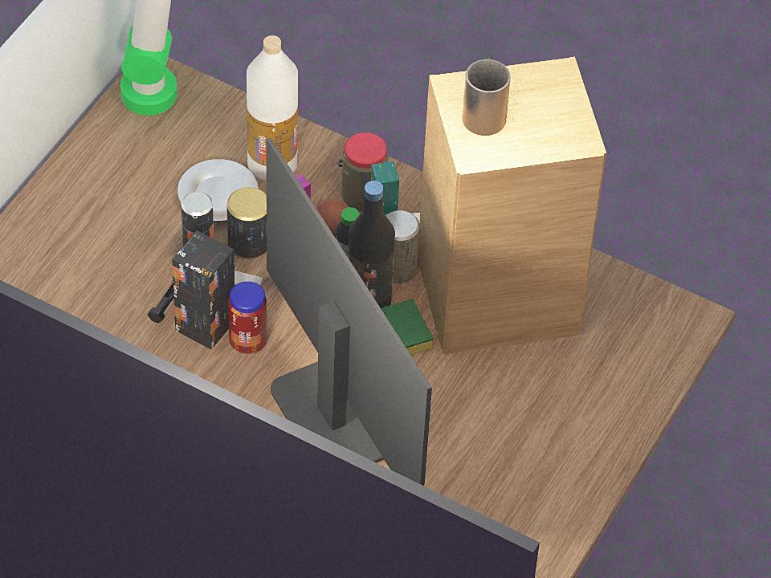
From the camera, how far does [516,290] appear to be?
4.464 meters

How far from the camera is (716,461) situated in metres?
5.239

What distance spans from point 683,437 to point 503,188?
118.5 cm

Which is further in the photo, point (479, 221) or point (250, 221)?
point (250, 221)

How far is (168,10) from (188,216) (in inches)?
15.20

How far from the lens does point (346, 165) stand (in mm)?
4677

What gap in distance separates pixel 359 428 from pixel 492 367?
0.261 meters

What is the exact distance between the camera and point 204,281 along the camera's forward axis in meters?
4.417

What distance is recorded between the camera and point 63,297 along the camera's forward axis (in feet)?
15.139

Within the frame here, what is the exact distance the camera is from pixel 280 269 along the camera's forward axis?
14.719 feet

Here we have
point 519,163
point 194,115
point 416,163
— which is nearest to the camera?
point 519,163

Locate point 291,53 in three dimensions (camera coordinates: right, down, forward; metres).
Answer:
(-0.203, -0.507, 5.857)

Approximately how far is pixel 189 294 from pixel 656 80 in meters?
1.704

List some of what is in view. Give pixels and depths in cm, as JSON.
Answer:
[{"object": "sponge", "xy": [409, 325], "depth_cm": 456.6}, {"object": "bolt", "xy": [161, 307], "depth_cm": 458.4}]

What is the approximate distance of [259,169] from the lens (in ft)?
15.651

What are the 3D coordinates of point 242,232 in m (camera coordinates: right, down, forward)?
(-0.242, -0.096, 4.619)

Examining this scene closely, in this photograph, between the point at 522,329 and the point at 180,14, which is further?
the point at 180,14

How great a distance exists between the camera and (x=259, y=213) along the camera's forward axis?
4.598 metres
